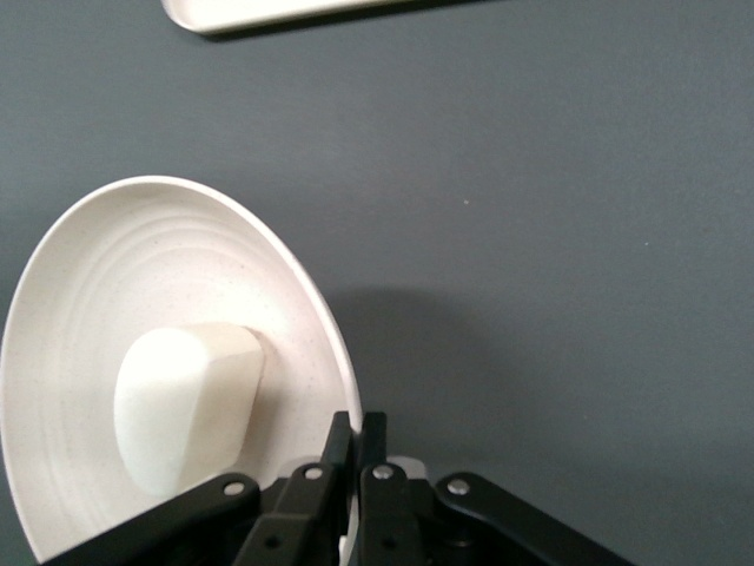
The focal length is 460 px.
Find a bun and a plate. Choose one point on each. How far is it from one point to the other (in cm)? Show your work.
Bun: at (183, 402), depth ≈ 16.2 cm
Plate: at (177, 261), depth ≈ 19.2 cm
Difference across the image ≈ 5.4 cm
Depth difference = 19.2 - 16.2 = 3.0 cm
Distance = √(difference across the image² + depth difference²) = √(5.4² + 3.0²) = 6.2 cm
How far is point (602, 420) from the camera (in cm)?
27.3
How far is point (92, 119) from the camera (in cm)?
37.4
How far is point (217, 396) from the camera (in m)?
0.170
